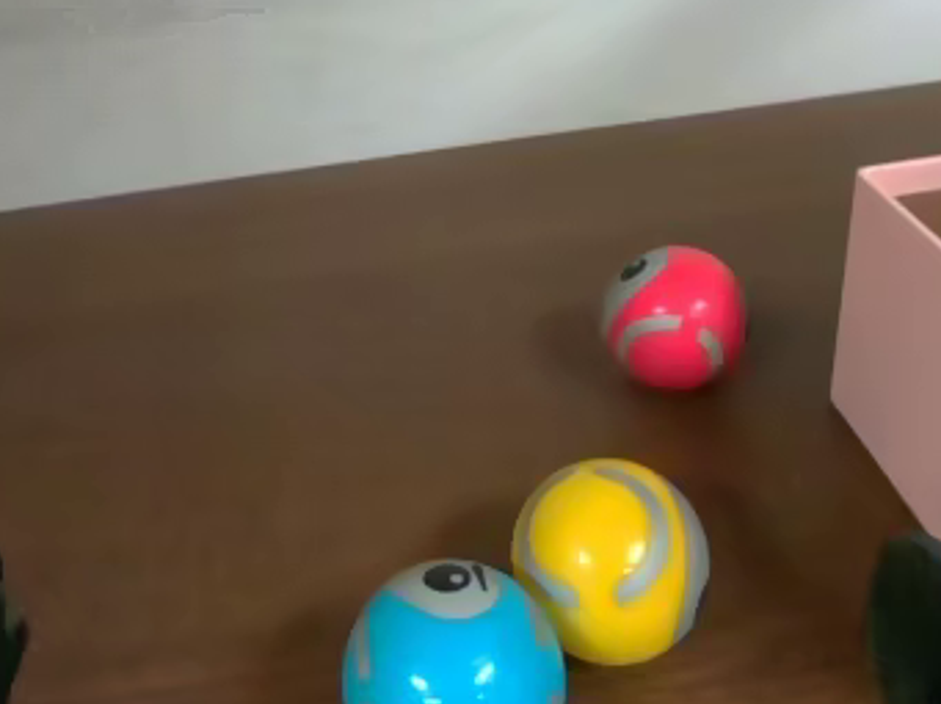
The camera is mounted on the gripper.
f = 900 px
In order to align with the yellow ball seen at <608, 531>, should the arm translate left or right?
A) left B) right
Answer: B) right
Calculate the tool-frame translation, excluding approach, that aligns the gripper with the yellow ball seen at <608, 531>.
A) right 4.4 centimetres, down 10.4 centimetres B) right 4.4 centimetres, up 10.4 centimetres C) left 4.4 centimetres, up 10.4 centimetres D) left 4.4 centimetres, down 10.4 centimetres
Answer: A) right 4.4 centimetres, down 10.4 centimetres
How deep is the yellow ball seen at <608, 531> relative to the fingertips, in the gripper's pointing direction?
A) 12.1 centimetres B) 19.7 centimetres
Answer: A) 12.1 centimetres
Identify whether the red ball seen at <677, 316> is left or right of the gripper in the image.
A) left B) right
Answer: B) right
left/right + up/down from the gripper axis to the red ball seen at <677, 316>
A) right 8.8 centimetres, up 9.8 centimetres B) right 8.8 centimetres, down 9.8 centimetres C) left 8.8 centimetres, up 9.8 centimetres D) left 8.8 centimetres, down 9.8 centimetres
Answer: B) right 8.8 centimetres, down 9.8 centimetres
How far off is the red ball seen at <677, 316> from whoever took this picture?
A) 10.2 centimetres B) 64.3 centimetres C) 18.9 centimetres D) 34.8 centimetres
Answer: D) 34.8 centimetres
